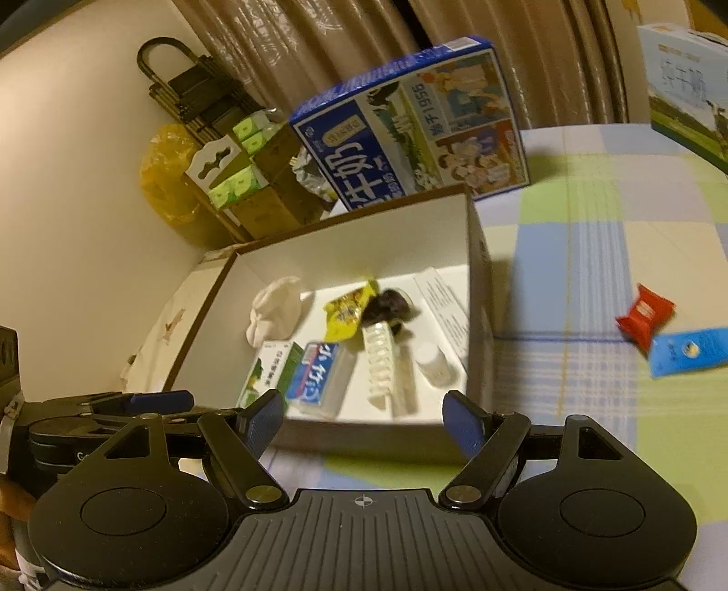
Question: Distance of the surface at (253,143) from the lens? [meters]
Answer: 1.34 meters

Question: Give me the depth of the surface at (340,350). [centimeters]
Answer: 39 centimeters

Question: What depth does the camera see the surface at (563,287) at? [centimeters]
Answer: 33 centimeters

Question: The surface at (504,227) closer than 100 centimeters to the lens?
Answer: yes

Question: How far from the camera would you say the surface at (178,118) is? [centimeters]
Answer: 137 centimeters

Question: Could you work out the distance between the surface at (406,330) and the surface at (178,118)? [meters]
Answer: 1.75 meters

